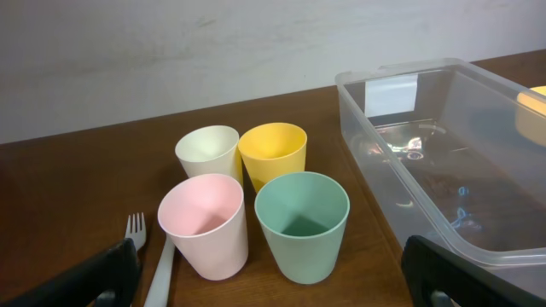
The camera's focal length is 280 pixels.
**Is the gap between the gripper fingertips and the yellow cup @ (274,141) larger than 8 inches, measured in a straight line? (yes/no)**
yes

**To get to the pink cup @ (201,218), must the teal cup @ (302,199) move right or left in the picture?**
left

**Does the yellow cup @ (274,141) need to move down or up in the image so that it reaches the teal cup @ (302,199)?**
down

